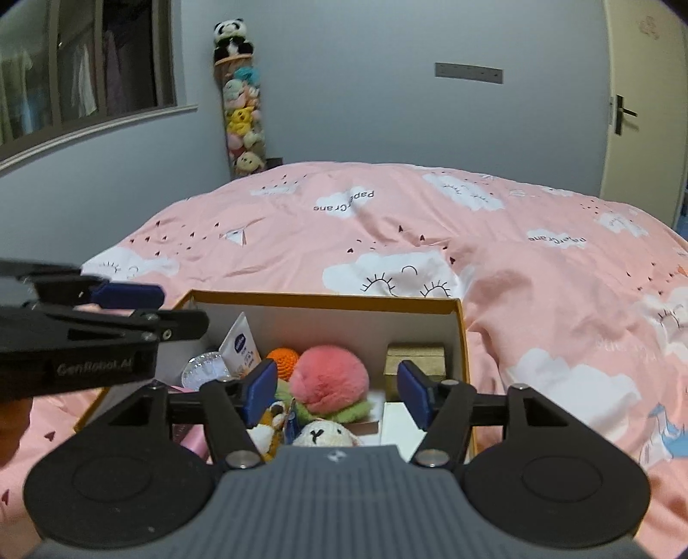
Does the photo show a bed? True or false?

true

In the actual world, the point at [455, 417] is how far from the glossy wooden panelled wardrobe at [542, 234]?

not in the image

